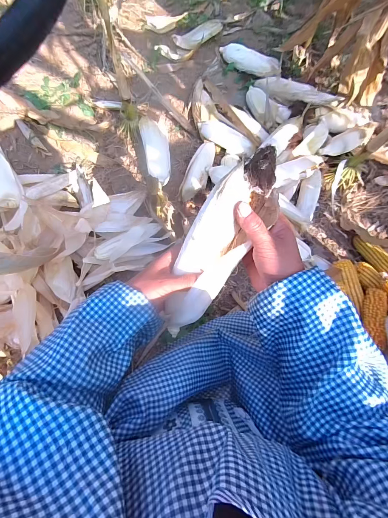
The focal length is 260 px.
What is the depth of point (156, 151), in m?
0.754
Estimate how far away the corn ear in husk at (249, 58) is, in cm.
86.3
